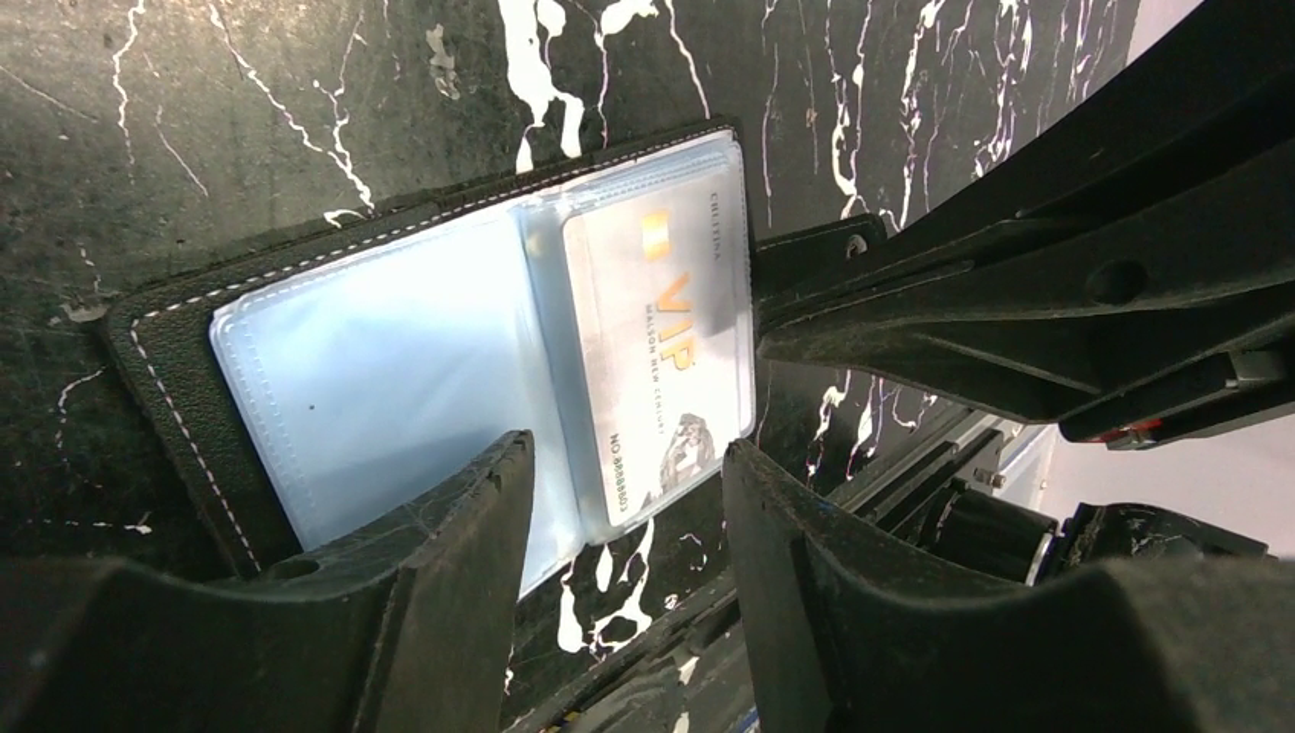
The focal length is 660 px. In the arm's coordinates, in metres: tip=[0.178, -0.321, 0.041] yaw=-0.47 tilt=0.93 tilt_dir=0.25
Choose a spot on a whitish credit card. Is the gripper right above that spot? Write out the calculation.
Whitish credit card: pixel (657, 329)
Where the gripper would land: (573, 428)
Gap right in the picture ≈ 0.027 m
Gap up in the picture ≈ 0.020 m
Picture right, in the arm's axes = (cos(yaw), sin(yaw)) = (cos(-0.47), sin(-0.47)) = (0.892, -0.453)
Picture up, in the arm's axes = (-sin(yaw), cos(yaw)) = (0.453, 0.892)
Move = gap right · picture right + gap up · picture up = 0.027 · (0.892, -0.453) + 0.020 · (0.453, 0.892) = (0.033, 0.006) m
New position = tip + move = (0.178, -0.321) + (0.033, 0.006) = (0.211, -0.315) m
Distance to move = √(0.033² + 0.006²) = 0.034 m
Lined up (within 0.02 m)? 0.034 ≥ 0.02, so no
